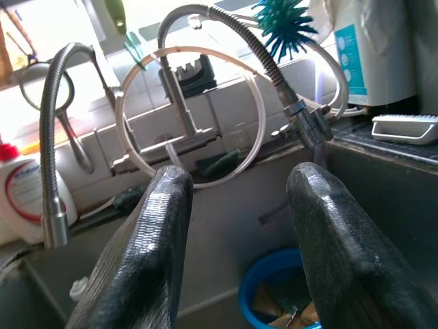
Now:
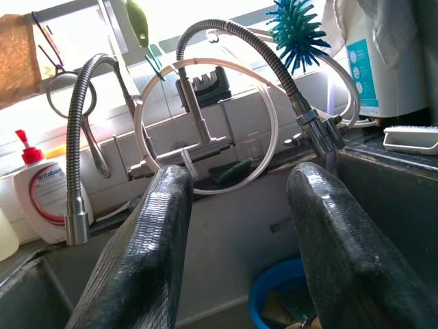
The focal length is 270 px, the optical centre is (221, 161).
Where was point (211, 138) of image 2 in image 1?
[197, 130]
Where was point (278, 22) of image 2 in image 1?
[264, 7]
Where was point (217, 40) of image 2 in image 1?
[200, 27]
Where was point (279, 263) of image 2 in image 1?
[269, 254]
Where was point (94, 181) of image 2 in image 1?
[76, 177]
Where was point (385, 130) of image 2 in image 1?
[374, 119]
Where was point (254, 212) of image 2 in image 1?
[242, 205]
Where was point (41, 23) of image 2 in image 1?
[9, 8]
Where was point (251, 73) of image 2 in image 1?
[237, 62]
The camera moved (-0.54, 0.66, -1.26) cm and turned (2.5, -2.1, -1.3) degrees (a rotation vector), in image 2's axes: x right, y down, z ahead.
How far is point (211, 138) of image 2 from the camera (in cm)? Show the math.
Same point in image 1: (197, 130)
Lens distortion: small
Without the rotation = (197, 130) rotated by (-2.5, 2.1, 1.3) degrees = (208, 142)
Parallax in y = 142 − 138 = 4 px, too small to triangulate
Depth ≈ 45.7 cm
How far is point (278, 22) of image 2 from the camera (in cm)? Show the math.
Same point in image 1: (264, 7)
Lens distortion: small
Without the rotation = (264, 7) rotated by (-2.5, 2.1, 1.3) degrees = (276, 22)
Parallax in x = 276 − 278 = -2 px, too small to triangulate
Depth ≈ 31.8 cm
